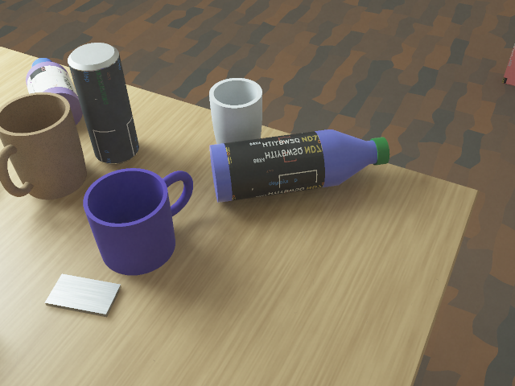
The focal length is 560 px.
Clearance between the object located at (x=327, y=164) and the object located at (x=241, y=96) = 0.006 m
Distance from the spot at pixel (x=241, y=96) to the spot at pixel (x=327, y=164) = 0.135 m
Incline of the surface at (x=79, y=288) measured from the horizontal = 0 degrees
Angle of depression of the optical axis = 44 degrees
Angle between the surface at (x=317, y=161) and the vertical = 39 degrees
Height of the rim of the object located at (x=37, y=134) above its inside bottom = 0.083 m
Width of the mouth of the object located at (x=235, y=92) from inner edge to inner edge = 0.048 m
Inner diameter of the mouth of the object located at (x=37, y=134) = 0.068 m
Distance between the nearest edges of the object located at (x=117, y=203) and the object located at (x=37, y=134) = 0.075 m
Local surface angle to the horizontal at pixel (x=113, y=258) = 88 degrees
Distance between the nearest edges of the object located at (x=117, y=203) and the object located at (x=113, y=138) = 0.091 m
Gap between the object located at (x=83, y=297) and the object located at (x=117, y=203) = 0.014 m
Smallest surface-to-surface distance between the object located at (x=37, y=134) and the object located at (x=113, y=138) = 0.013 m
